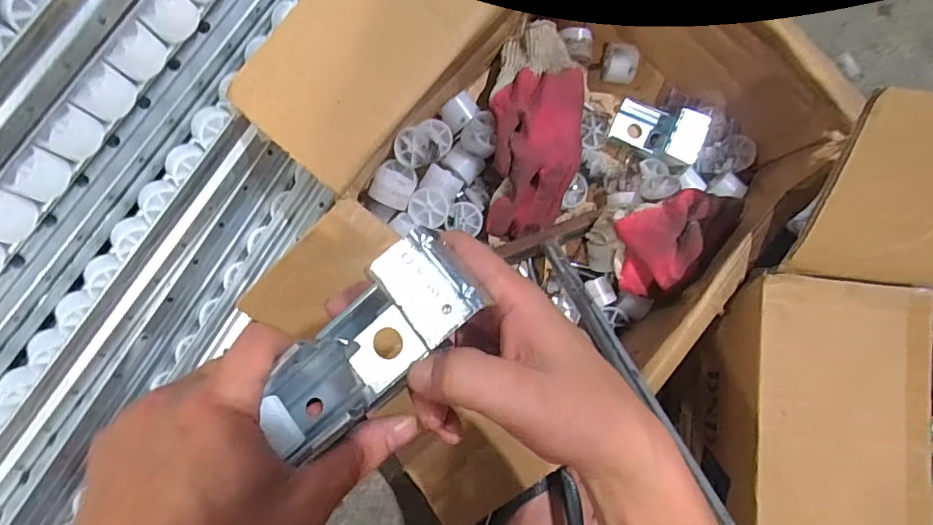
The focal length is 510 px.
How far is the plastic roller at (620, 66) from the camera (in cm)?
49.6
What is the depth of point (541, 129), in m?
0.432
